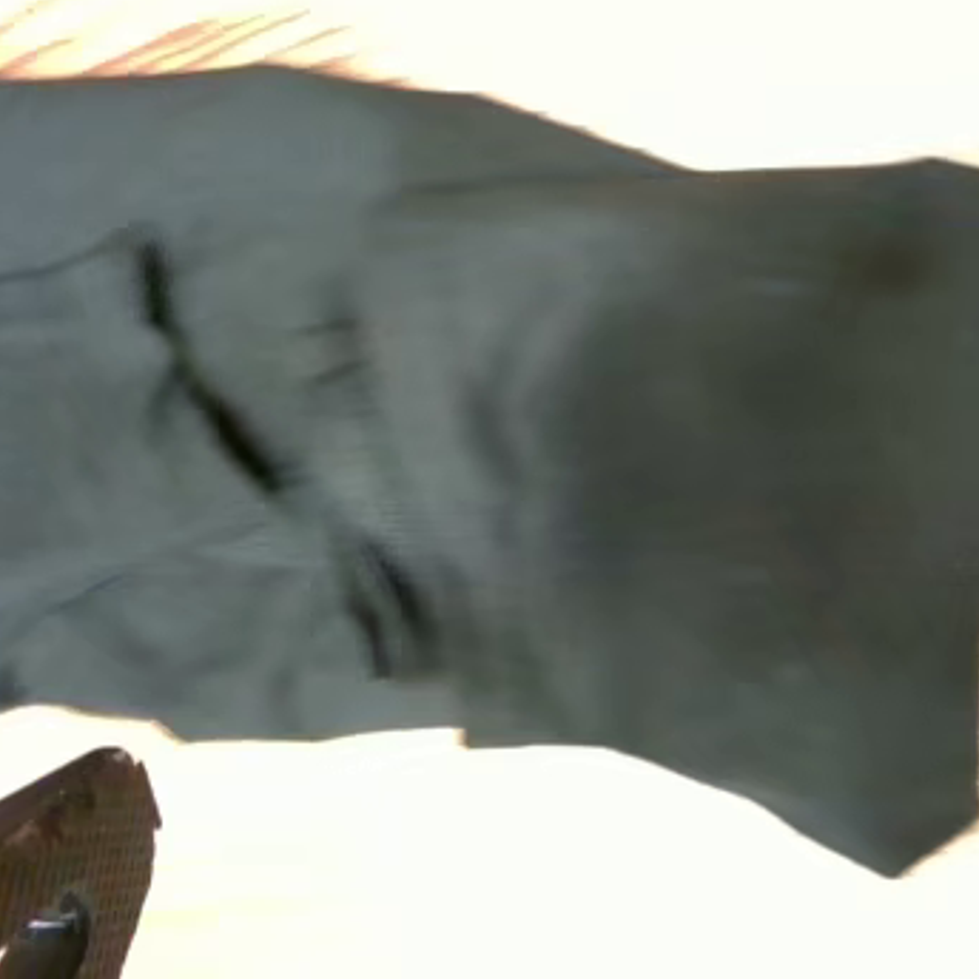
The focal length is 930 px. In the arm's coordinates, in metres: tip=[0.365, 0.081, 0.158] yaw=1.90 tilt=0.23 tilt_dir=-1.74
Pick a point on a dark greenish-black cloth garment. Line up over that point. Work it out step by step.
Dark greenish-black cloth garment: pixel (271, 405)
Where the gripper would land: (701, 402)
Error right in the image ≈ -0.120 m
Error up in the image ≈ -0.004 m
Image right, in the arm's axes = (cos(yaw), sin(yaw)) = (cos(1.90), sin(1.90)) = (-0.323, 0.946)
Image up, in the arm's axes = (-sin(yaw), cos(yaw)) = (-0.946, -0.323)
Move = error right · image right + error up · image up = -0.120 · (-0.323, 0.946) + (-0.004) · (-0.946, -0.323) = (0.043, -0.112) m
New position = tip + move = (0.365, 0.081) + (0.043, -0.112) = (0.408, -0.031) m
Distance to move = √(0.043² + (-0.112)²) = 0.120 m
Lined up to begin with (within 0.02 m)? 0.120 ≥ 0.02, so no
